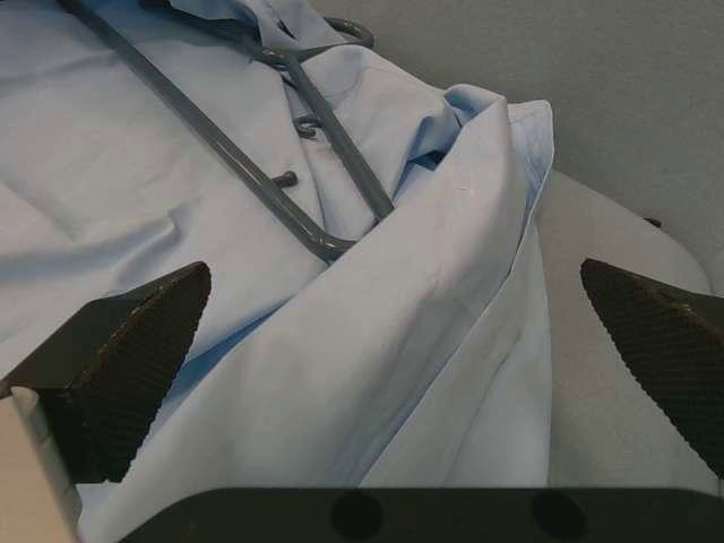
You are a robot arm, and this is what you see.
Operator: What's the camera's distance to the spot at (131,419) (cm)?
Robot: 9.0 cm.
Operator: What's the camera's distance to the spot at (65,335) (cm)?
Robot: 8.6 cm.
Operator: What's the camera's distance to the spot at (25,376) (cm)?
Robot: 7.5 cm.
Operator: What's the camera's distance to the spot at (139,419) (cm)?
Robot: 9.3 cm.
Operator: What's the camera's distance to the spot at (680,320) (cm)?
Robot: 9.3 cm.
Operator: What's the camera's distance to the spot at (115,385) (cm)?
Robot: 8.4 cm.
